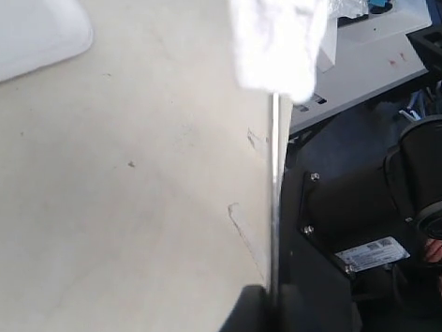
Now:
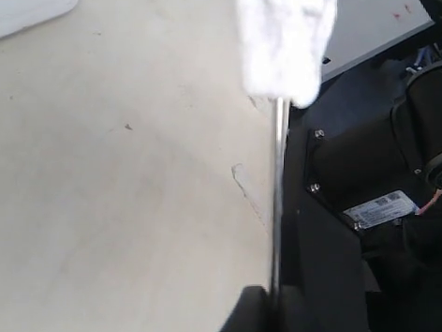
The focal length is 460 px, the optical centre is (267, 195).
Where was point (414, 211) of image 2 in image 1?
[404, 257]
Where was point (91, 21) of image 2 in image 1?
[102, 62]
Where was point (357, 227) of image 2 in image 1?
[348, 270]
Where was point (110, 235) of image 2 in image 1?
[108, 271]
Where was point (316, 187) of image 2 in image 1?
[310, 229]
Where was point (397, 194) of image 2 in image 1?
[388, 240]
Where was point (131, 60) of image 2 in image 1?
[138, 100]
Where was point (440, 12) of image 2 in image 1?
[434, 61]
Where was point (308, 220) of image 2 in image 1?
[301, 262]
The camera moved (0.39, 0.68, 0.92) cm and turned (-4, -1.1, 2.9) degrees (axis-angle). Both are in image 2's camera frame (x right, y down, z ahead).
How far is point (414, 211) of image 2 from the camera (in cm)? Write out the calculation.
In image 1: (404, 257)
Lens distortion: small
Corrected for the turn = (404, 257) rotated by (4, 1.1, -2.9) degrees = (415, 218)
Disparity in y = 218 - 211 = 7 px, too small to triangulate
Depth ~ 43.0 cm
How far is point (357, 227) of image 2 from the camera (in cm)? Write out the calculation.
In image 1: (348, 270)
Lens distortion: small
Corrected for the turn = (348, 270) rotated by (4, 1.1, -2.9) degrees = (359, 233)
Disparity in y = 233 - 227 = 6 px, too small to triangulate
Depth ~ 44.7 cm
